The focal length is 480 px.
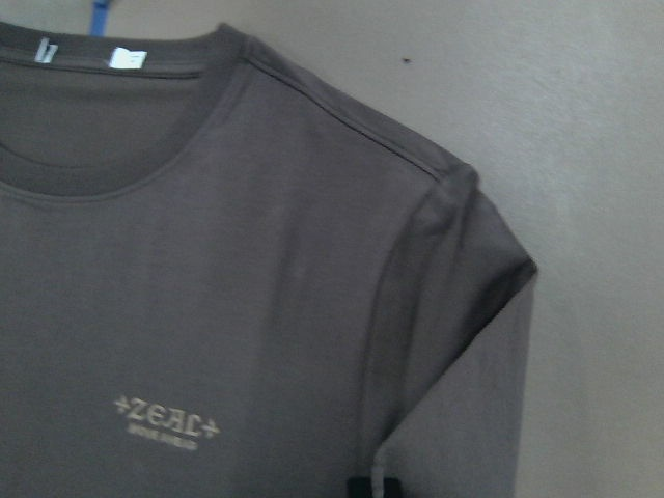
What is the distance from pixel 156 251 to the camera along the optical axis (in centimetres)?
25.7

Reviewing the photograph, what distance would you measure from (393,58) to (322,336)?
154 millimetres

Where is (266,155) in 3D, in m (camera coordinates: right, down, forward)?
(-0.036, -0.050, 0.259)

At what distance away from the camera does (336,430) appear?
0.23 metres

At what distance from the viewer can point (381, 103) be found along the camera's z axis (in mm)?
257

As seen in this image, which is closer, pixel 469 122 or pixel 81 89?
pixel 469 122

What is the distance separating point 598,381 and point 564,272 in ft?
0.17

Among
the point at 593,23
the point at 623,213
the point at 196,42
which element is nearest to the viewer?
the point at 623,213

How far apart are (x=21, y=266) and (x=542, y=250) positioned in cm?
27.6

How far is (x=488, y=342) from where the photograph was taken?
8.51 inches

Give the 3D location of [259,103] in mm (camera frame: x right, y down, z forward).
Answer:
(-41, -80, 266)

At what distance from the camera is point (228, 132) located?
265mm

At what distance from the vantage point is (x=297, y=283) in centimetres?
24.3

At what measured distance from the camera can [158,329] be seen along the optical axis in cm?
24.8

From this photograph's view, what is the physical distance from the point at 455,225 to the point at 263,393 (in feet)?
0.41

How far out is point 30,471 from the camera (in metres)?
0.24

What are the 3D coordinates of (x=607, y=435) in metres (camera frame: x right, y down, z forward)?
(0.121, 0.083, 0.210)

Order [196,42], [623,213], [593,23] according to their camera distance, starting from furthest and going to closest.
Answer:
[196,42], [593,23], [623,213]

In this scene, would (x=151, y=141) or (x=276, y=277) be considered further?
(x=151, y=141)

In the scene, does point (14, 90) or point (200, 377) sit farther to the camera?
point (14, 90)

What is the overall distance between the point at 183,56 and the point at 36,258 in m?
0.14

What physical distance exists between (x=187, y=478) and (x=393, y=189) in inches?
6.85

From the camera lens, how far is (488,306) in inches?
8.99
